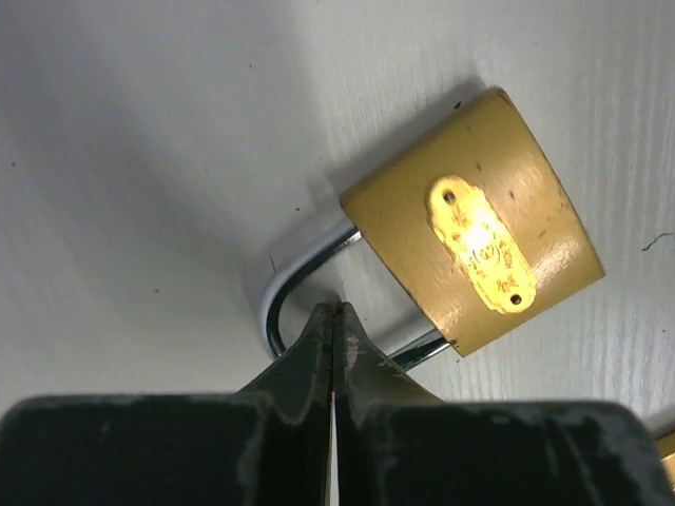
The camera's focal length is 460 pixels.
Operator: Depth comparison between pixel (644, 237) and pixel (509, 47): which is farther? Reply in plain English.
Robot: pixel (644, 237)
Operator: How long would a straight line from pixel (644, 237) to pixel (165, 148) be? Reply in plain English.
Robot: I'd say 149 millimeters.
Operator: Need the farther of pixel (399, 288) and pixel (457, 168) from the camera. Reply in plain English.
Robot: My answer is pixel (399, 288).
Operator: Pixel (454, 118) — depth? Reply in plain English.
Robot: Roughly 119 millimeters from the viewpoint.
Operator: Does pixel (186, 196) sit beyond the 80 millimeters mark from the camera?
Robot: Yes
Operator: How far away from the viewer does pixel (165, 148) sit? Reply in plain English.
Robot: It's about 127 millimeters away.
